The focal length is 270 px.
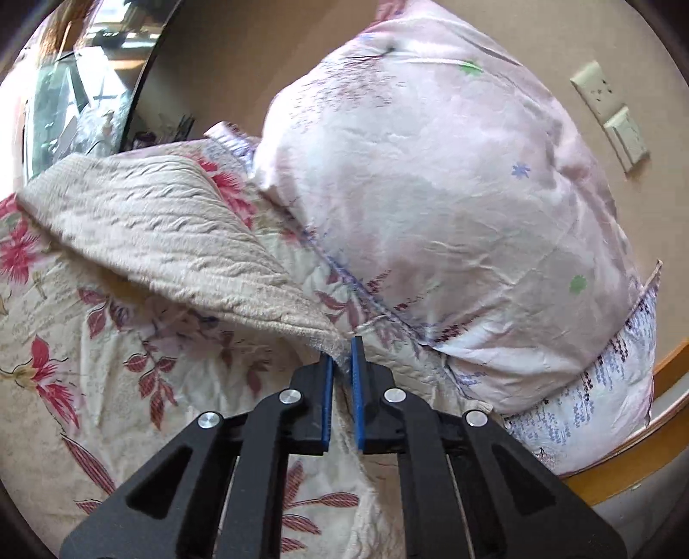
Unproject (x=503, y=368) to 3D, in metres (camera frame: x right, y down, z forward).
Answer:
(0.203, 0.112, 0.278)

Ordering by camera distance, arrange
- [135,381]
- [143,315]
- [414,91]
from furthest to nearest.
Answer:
[414,91]
[143,315]
[135,381]

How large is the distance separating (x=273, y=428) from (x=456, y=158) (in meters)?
0.247

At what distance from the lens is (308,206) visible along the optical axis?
24.5 cm

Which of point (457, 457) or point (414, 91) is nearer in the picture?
point (457, 457)

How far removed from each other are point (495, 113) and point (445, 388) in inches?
12.12

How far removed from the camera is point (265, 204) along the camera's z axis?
23.7 centimetres

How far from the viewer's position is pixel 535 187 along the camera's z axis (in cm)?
19.7

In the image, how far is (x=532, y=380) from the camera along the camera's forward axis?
27.5 cm

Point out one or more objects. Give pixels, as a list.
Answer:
- window (78,90)

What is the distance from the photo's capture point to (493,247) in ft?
0.737

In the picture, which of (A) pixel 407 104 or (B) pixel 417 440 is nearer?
(B) pixel 417 440

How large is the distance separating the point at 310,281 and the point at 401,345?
118 millimetres

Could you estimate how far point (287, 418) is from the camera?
0.239ft

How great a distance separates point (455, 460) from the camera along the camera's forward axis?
2.50 inches

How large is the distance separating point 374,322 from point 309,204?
13.0 centimetres

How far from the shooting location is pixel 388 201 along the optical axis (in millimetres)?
238

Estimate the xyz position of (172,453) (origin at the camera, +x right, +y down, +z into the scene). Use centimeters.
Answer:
(-4.8, 4.8, 5.0)
